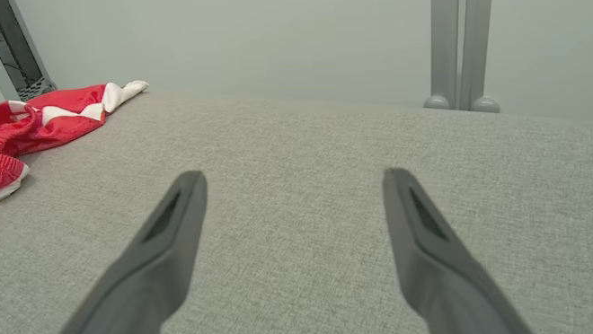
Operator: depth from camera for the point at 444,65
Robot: Approximately 67.2 centimeters
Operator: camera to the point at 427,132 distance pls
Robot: Approximately 36.2 centimeters
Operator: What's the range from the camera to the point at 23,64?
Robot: Approximately 108.4 centimeters
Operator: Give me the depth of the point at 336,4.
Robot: Approximately 69.1 centimeters
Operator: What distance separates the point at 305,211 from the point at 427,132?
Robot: Approximately 13.5 centimeters
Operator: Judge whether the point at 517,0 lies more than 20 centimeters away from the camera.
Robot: Yes
